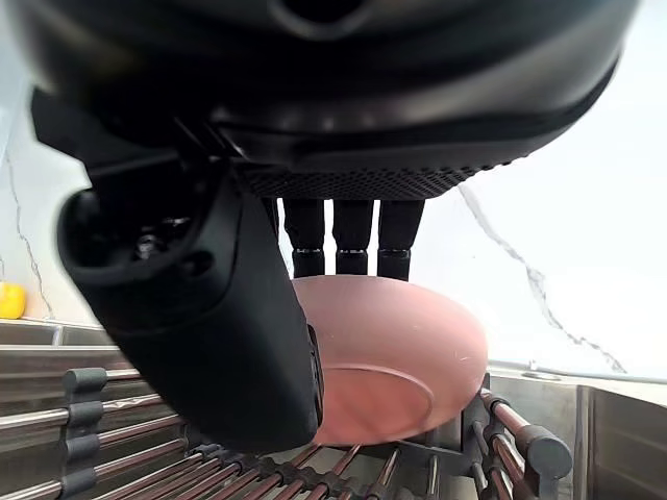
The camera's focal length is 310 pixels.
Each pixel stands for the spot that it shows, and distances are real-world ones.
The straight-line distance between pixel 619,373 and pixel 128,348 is 491 mm.
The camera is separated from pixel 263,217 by 64 mm.
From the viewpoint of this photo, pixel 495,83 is 50 mm away.
